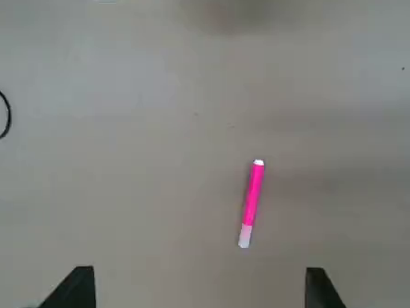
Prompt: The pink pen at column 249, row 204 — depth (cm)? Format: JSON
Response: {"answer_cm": 51.8}

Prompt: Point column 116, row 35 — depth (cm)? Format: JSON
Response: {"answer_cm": 49.9}

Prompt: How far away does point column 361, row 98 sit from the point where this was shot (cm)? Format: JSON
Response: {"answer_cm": 50.0}

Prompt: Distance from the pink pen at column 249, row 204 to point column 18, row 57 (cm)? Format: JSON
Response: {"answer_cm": 38.4}

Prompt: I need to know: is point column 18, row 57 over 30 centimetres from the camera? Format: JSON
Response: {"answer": true}

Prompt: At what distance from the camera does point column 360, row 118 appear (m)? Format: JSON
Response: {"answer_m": 0.504}

